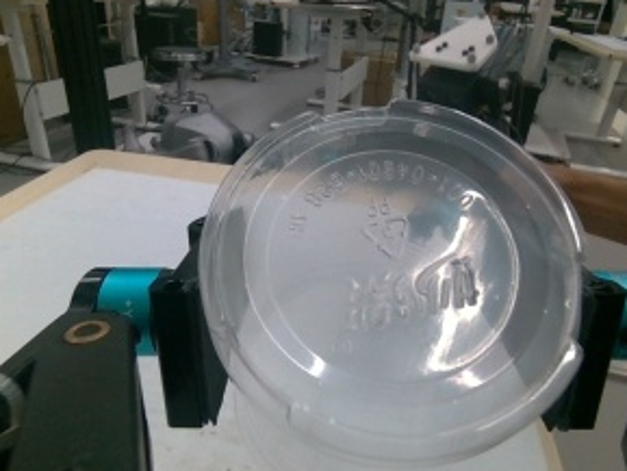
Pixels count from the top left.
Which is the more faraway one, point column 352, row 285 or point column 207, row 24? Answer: point column 207, row 24
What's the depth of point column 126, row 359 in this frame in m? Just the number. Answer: 0.06
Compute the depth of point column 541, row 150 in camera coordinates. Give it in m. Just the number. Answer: 2.81
